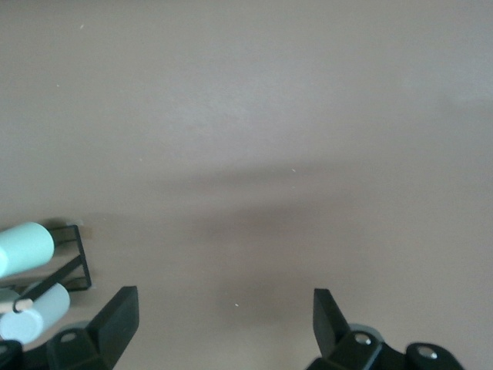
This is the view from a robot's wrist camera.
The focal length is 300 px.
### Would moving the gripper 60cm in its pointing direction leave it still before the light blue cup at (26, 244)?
nope

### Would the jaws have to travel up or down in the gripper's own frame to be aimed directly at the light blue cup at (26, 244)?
down

